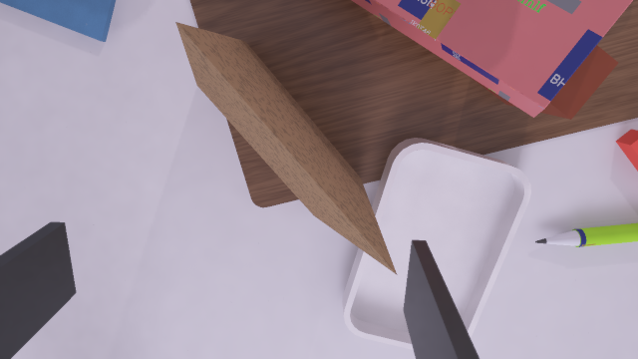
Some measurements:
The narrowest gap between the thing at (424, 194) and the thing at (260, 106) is 0.018 metres.
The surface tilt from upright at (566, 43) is 66°.
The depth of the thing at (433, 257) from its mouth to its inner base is 0.019 metres.
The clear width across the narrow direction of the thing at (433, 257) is 0.111 metres.
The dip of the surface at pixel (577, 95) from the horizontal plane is 0°.
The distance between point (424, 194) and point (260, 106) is 0.217 metres.
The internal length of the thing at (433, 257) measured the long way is 0.180 metres.
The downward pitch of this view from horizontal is 75°.
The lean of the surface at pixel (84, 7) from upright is 90°.
